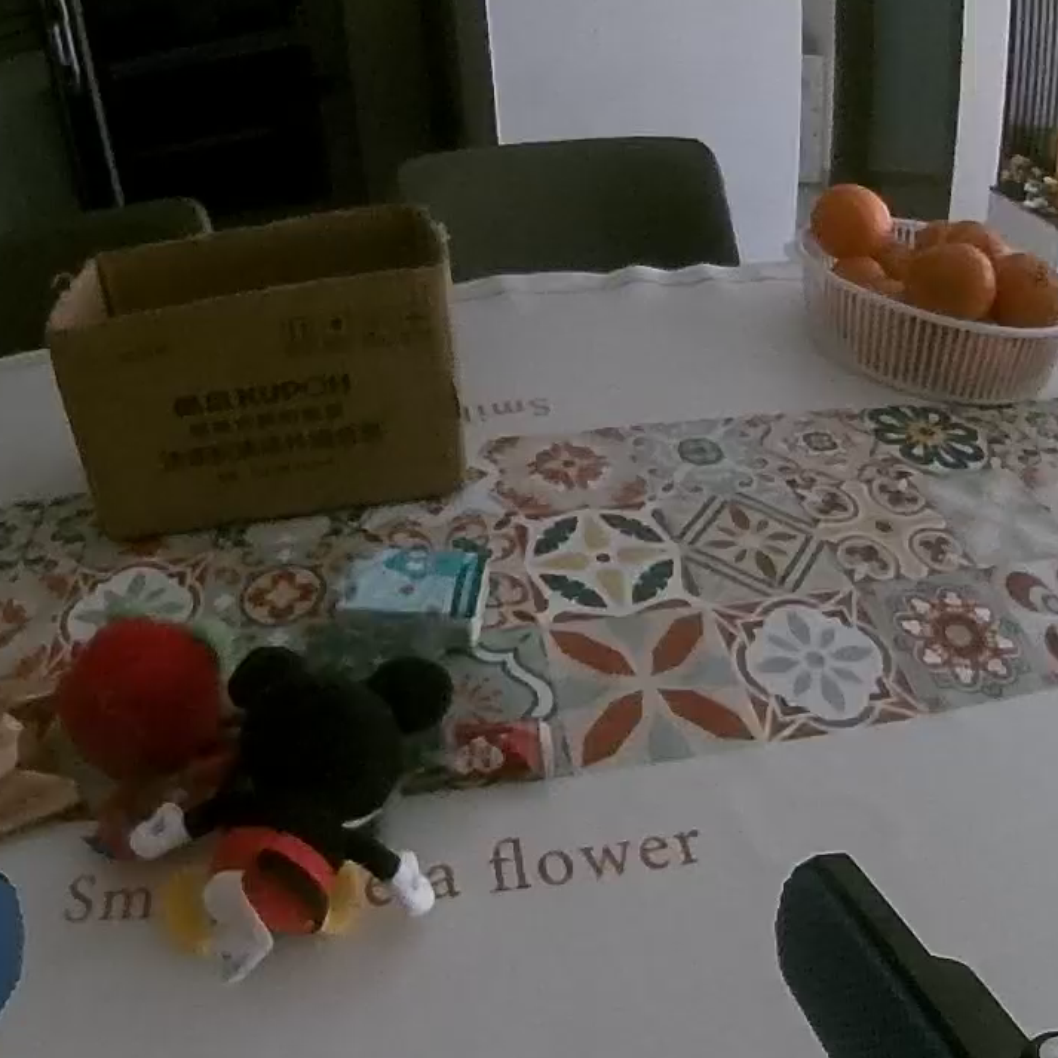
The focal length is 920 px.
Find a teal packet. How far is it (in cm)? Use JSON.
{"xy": [417, 585], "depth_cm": 46.8}
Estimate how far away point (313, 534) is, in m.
0.560
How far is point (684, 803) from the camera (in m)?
0.381
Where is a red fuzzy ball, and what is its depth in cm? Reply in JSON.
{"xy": [143, 693], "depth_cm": 38.6}
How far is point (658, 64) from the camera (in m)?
1.408
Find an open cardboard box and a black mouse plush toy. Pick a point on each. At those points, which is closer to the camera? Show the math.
Open cardboard box: pixel (258, 367), depth ≈ 50.2 cm
Black mouse plush toy: pixel (313, 767), depth ≈ 34.1 cm
Compare the depths: 34.1 < 50.2
Closer: black mouse plush toy
